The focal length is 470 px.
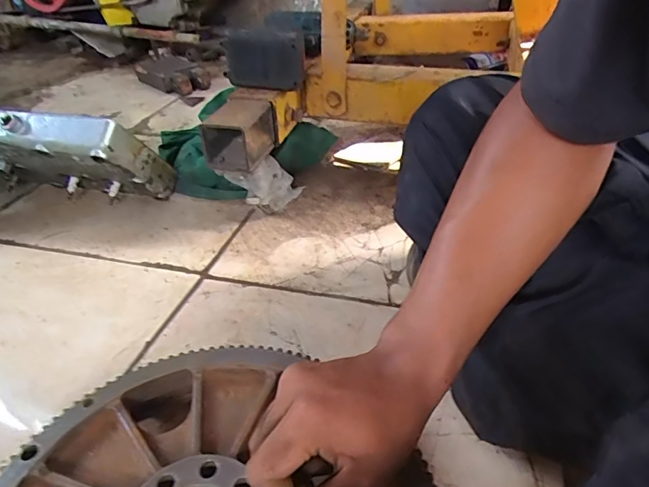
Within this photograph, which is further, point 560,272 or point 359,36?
point 359,36

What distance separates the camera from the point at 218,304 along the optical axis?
1.791 ft

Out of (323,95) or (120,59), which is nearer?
(323,95)

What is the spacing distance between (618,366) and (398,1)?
1264 millimetres

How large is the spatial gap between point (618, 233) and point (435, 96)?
0.20 metres

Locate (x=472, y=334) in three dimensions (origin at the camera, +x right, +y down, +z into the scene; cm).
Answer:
(10.0, 6.1, 31.8)

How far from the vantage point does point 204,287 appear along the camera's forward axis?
577mm

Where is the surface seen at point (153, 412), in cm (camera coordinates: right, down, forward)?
(-15.4, 15.2, 42.4)

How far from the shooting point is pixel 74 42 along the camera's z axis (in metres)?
1.37

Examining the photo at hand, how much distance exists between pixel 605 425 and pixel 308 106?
595 mm

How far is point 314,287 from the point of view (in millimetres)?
574

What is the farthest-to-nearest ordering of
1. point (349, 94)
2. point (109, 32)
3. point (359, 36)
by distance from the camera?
point (109, 32)
point (359, 36)
point (349, 94)

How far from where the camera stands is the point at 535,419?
1.110 feet

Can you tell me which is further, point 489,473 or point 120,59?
point 120,59

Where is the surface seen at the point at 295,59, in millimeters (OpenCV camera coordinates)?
(-39, -245, 626)

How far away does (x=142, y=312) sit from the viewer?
537mm

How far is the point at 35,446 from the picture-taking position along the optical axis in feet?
1.16

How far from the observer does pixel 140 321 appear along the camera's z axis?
1.722 ft

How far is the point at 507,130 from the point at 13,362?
1.698 feet

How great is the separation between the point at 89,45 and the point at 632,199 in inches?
58.53

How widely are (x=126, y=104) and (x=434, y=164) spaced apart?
93.8 cm

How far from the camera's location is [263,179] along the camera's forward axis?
2.171 feet

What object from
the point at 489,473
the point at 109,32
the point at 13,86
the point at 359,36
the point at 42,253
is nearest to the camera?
the point at 489,473
